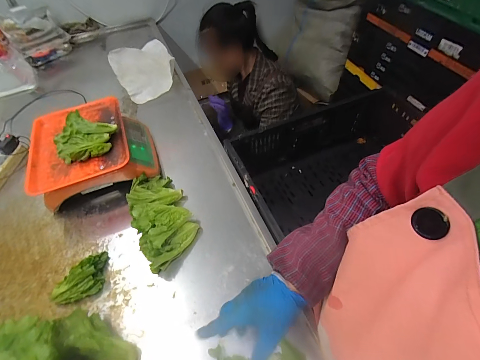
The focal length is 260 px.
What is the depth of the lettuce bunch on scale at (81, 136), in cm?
63.0
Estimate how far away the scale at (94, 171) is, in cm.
71.5
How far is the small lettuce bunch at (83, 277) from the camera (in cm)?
54.6
